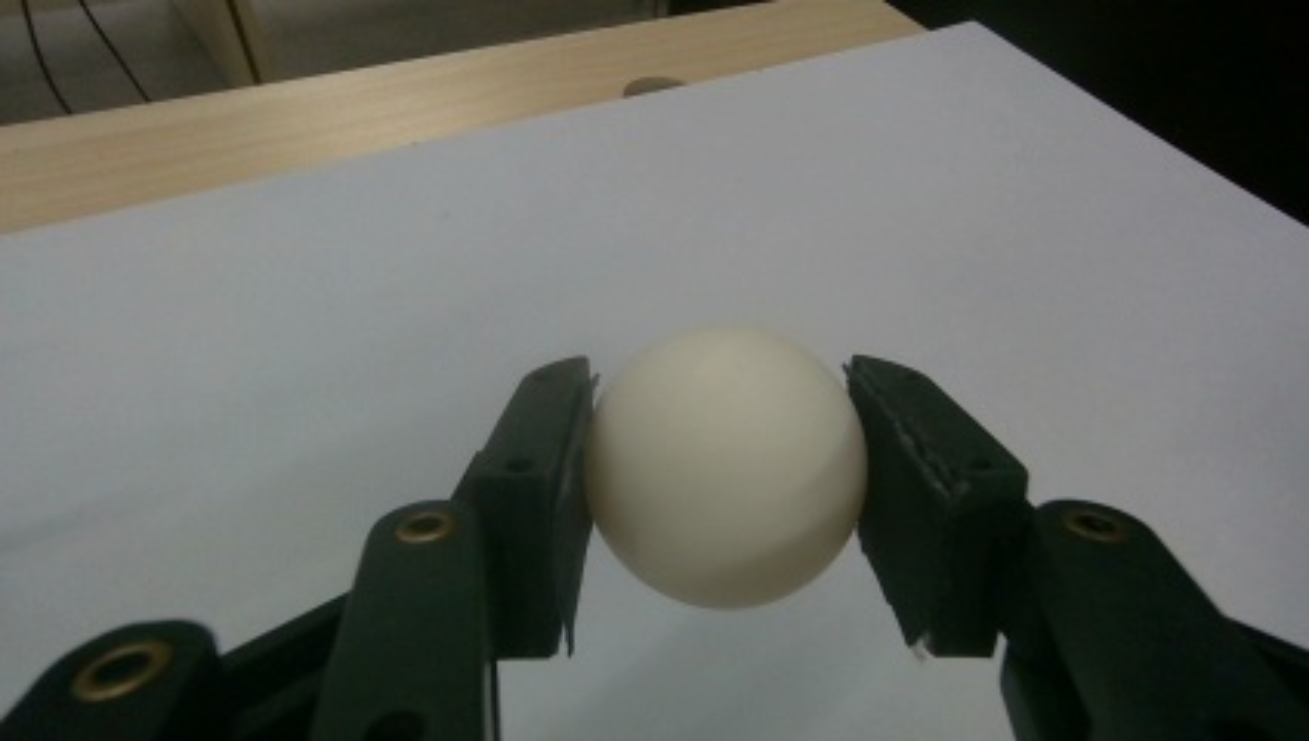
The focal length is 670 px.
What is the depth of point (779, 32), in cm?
44.1
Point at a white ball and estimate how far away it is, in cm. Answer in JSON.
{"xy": [723, 439], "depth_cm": 7.5}
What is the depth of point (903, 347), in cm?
26.0
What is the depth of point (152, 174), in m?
0.284
